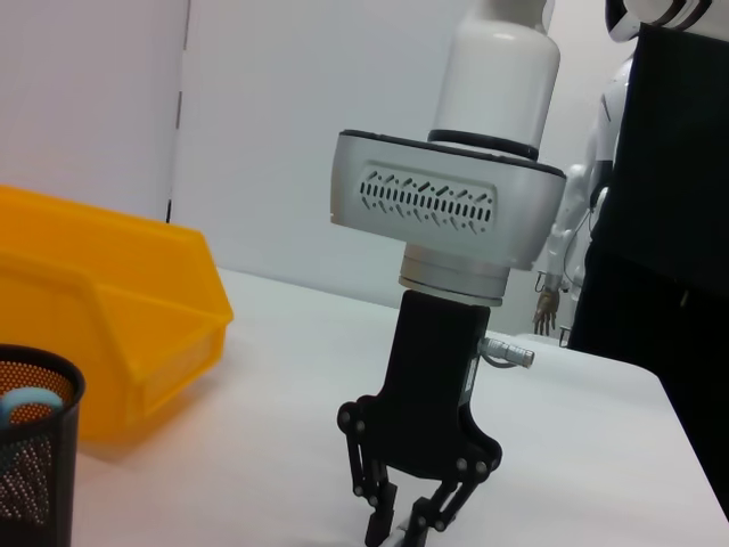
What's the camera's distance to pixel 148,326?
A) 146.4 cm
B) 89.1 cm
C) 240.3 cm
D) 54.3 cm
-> D)
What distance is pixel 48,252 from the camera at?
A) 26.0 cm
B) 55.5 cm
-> B)
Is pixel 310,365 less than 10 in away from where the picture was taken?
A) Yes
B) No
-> B)
